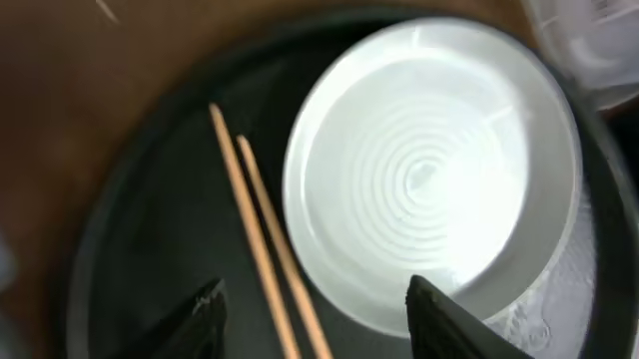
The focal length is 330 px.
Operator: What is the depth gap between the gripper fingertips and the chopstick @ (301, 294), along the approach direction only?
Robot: 7.6 cm
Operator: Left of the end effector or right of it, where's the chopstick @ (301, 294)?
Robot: left
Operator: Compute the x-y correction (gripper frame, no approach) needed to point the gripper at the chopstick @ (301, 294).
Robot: left by 1.1 cm, down by 7.7 cm
